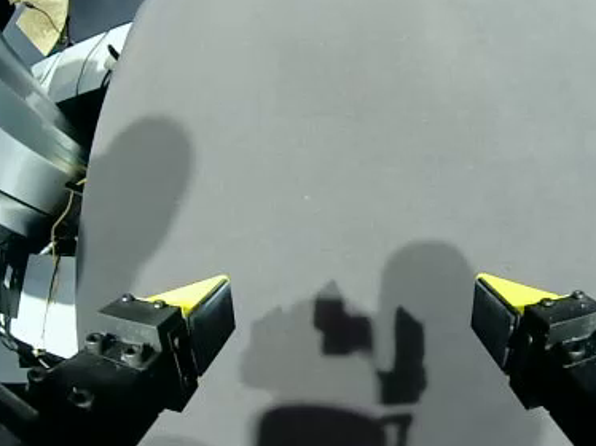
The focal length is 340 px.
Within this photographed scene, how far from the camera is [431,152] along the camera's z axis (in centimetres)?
26.3

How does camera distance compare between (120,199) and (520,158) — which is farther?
(120,199)

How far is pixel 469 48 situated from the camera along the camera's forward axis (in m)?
0.279

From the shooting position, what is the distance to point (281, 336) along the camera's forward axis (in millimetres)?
254

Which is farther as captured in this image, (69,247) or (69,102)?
(69,102)

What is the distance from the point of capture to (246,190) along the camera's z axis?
0.946 ft

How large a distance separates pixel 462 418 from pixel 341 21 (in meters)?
0.398

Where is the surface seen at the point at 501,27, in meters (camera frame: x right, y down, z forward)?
(0.222, -0.211, 0.277)

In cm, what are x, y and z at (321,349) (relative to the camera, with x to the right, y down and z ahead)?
(1.4, 9.7, 24.5)

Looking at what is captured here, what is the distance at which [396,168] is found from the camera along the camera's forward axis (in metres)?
0.267

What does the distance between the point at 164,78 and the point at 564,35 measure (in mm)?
482

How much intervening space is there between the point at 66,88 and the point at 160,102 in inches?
25.70

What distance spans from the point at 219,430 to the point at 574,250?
0.335 meters

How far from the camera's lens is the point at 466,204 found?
0.247m

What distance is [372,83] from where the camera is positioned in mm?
290

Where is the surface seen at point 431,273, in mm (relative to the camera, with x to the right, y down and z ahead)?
(99, 41, 242)

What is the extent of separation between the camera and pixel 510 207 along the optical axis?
238mm

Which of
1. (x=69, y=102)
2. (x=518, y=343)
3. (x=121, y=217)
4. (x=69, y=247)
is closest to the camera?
(x=518, y=343)

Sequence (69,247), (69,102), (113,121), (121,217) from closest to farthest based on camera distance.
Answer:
(121,217) → (113,121) → (69,247) → (69,102)

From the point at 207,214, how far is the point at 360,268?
13.8 cm

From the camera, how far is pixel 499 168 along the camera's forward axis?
247mm

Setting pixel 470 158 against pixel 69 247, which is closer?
pixel 470 158

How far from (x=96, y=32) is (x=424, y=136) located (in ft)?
7.053
